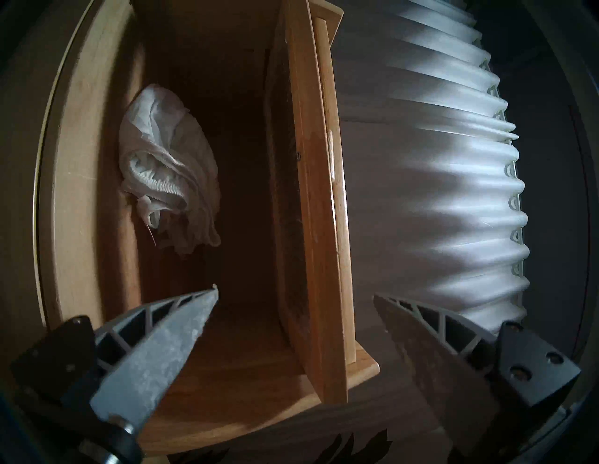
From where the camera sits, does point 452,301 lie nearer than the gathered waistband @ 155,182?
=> Nope
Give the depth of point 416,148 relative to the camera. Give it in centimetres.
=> 120.2 cm
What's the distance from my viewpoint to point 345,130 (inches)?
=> 43.8 in
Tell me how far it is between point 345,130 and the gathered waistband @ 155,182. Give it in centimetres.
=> 108.9 cm
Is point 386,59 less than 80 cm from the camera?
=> Nope
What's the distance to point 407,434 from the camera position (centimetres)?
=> 115.8 cm
